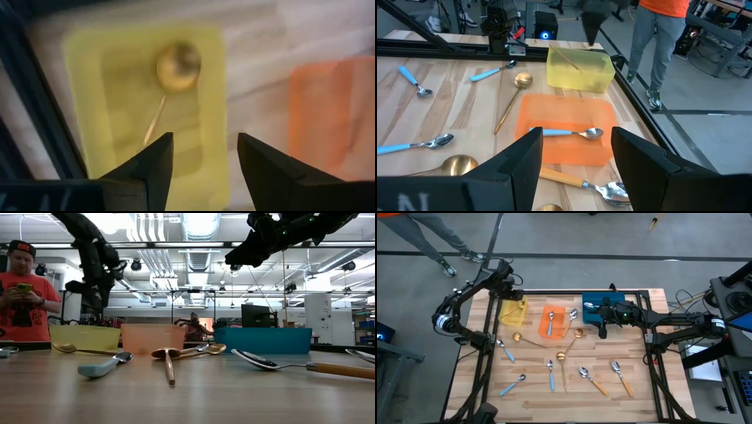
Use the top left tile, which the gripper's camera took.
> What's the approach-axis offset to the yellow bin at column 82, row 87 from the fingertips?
about 0.104 meters
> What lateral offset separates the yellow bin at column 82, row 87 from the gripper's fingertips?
0.127 meters to the left
